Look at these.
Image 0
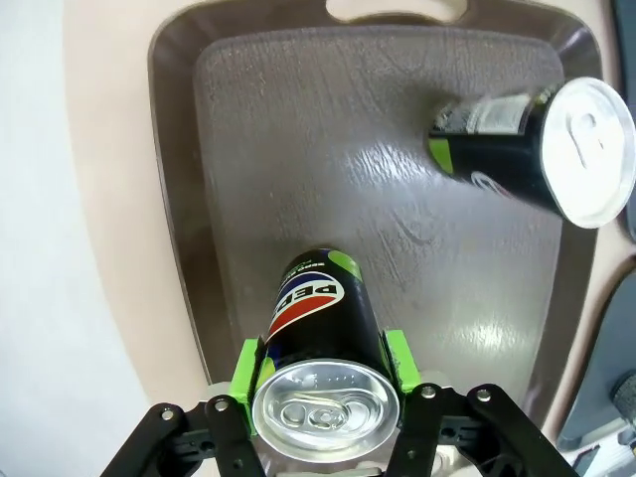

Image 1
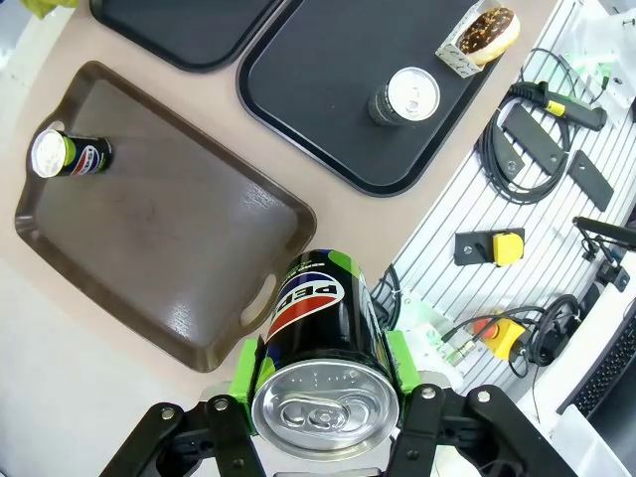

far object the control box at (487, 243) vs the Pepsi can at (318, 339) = the control box
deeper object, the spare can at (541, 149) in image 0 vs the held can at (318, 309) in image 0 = the held can
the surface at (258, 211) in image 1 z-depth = 0.448 m
